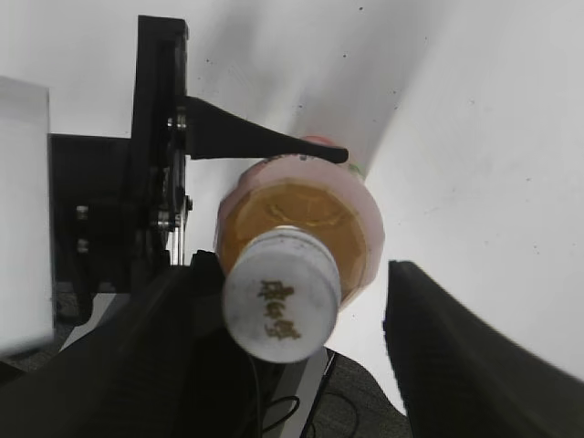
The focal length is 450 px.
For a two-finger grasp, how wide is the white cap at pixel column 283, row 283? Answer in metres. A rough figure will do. 0.03
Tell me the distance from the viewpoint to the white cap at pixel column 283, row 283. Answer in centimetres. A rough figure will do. 11
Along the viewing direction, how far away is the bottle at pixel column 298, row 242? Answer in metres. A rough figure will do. 0.12
